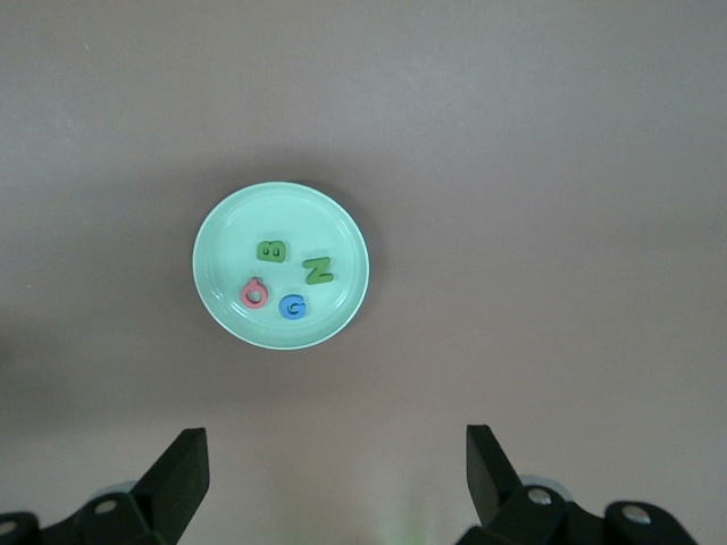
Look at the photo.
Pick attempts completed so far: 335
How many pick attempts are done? 335 pick attempts
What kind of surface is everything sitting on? a plain, smooth greyish surface
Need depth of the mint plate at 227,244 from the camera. 50.9 centimetres
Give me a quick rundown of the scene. A mint green plate sits on a plain greyish surface with four small letter pieces on it: two green, one blue and one reddish pink. Two black gripper fingers show at the bottom edge of the frame, and nothing is being held between them.
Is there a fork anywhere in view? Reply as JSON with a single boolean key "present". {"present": false}
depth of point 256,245 51.1 centimetres
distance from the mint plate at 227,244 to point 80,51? 24.3 centimetres
